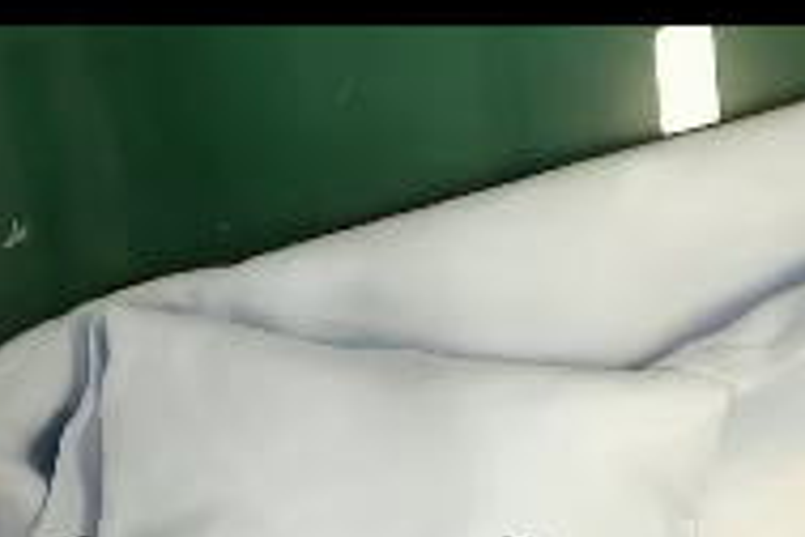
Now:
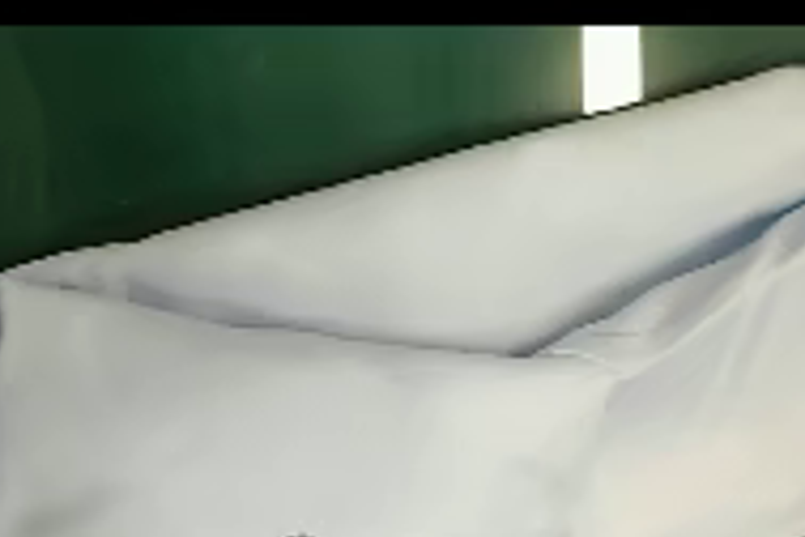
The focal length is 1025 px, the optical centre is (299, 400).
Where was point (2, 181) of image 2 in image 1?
[99, 212]
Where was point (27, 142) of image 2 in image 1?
[123, 175]
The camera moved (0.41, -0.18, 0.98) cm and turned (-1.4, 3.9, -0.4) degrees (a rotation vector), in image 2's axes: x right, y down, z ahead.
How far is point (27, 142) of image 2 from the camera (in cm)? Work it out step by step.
Same point in image 1: (123, 175)
Lens distortion: small
Without the rotation = (123, 175) rotated by (1.4, -3.9, 0.4) degrees = (51, 144)
Shift in x = 51 - 27 = 24 px
Pixels from centre = 51 - 299 = -248 px
Depth = (focal length × move right - pixels from centre × move ahead) / shift = (1025 × 0.41 - (-248) × 0.98) / 24 = (420.25 - (-243.04)) / 24 = 663.29 / 24 = 27.6 cm
